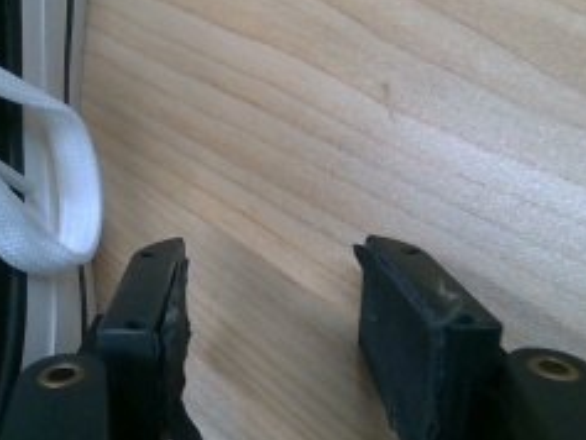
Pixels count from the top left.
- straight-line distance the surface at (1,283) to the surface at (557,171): 4 in
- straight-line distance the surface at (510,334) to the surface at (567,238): 1 in
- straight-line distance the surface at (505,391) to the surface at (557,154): 3 in
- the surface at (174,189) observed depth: 5 in
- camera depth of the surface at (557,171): 5 in
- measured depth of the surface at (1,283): 3 in
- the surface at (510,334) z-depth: 4 in
